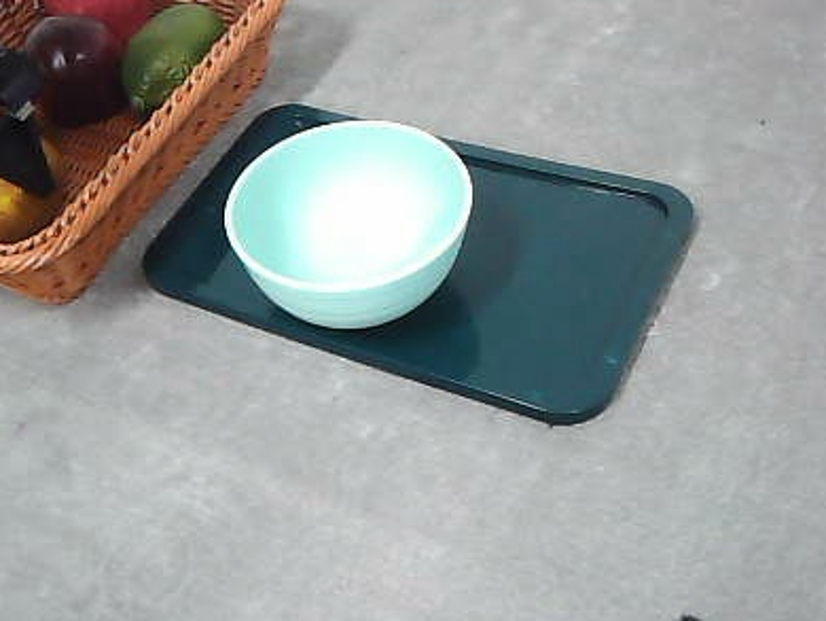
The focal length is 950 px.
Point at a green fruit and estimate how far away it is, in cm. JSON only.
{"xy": [178, 32], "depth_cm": 56.6}
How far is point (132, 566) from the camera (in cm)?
42.6
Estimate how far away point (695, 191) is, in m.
0.513
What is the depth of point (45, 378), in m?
0.501
